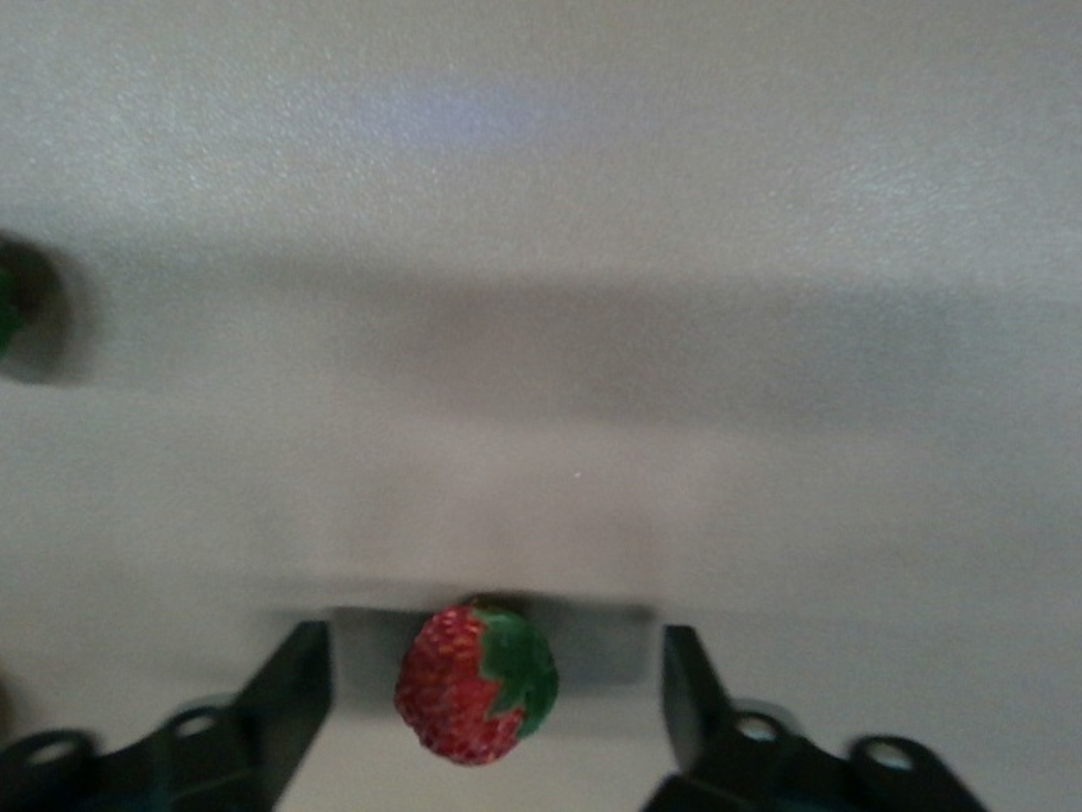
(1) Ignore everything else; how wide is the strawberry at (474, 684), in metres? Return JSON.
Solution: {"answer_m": 0.033}
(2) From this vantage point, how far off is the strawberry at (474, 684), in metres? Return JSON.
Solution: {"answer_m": 0.134}
